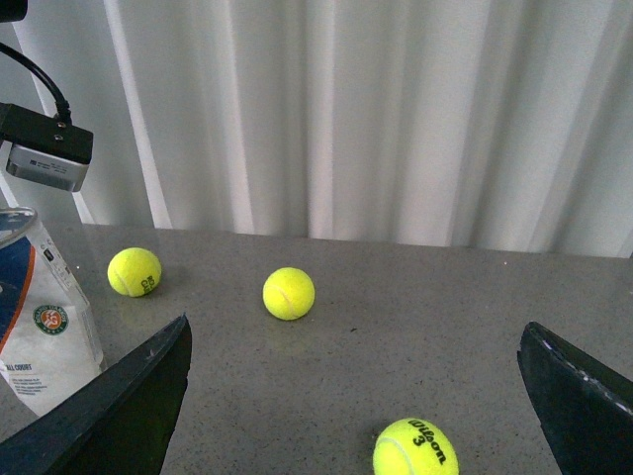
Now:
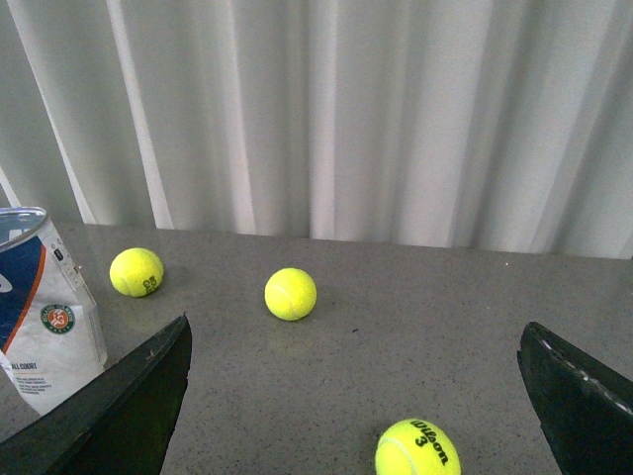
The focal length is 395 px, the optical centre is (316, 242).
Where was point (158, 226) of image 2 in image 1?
[157, 225]
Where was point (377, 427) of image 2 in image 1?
[375, 427]
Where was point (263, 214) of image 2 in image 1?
[262, 213]
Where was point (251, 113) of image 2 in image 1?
[249, 112]
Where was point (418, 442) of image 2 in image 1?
[416, 442]
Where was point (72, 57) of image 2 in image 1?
[70, 57]
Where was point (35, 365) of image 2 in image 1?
[29, 366]
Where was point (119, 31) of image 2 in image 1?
[116, 30]
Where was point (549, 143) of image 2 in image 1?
[547, 142]
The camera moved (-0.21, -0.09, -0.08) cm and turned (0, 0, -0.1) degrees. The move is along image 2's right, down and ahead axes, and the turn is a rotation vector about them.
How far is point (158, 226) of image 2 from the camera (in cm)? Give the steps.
Match in image 1: (157, 225)
Lens distortion: small
With the camera's turn undone = (157, 225) rotated by (0, 0, 0.1) degrees = (157, 225)
Parallax in x = 157 - 158 = -1 px, too small to triangulate
Depth by eye ≈ 74.0 cm
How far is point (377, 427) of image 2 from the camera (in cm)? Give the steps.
Match in image 1: (375, 427)
Lens distortion: small
With the camera's turn undone = (375, 427) rotated by (0, 0, 0.1) degrees = (375, 427)
Parallax in x = 375 - 377 = -2 px, too small to triangulate
Depth by eye ≈ 38.7 cm
